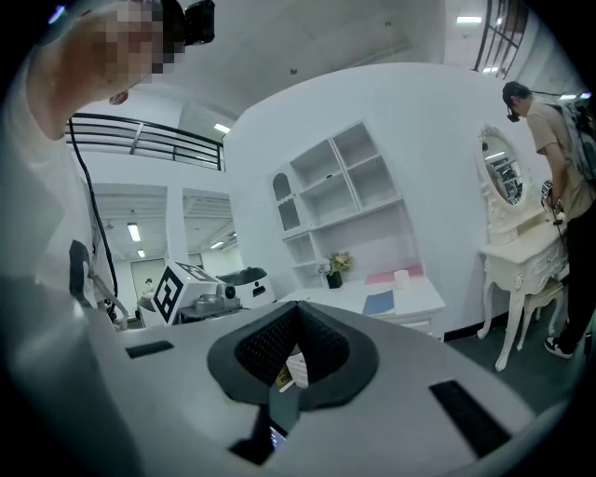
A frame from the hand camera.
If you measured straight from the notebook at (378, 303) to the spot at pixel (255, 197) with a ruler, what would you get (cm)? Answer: 177.3 cm.
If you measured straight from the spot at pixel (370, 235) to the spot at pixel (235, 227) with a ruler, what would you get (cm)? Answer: 193.9 cm.
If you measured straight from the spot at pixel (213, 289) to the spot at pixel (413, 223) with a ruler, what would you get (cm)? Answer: 97.5 cm.
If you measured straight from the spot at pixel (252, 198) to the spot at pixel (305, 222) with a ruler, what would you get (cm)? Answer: 107.4 cm.
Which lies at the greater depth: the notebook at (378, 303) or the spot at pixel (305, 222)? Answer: The spot at pixel (305, 222).
